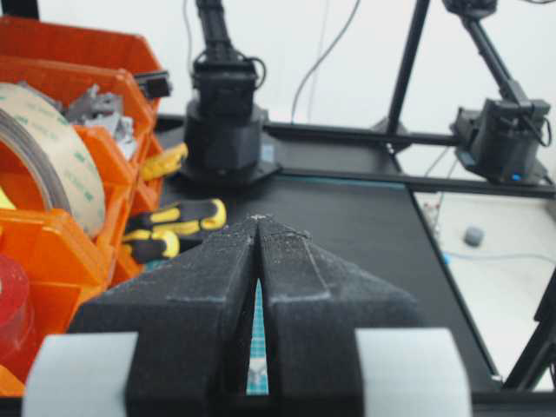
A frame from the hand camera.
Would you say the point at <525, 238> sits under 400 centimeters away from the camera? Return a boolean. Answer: true
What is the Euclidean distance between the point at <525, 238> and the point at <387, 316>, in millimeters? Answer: 2288 millimeters
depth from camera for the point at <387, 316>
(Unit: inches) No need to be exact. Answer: 3 inches
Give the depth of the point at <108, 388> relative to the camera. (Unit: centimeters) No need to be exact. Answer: 6 centimeters
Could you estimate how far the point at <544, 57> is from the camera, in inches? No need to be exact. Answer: 78 inches
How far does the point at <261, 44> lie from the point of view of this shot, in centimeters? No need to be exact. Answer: 181 centimeters
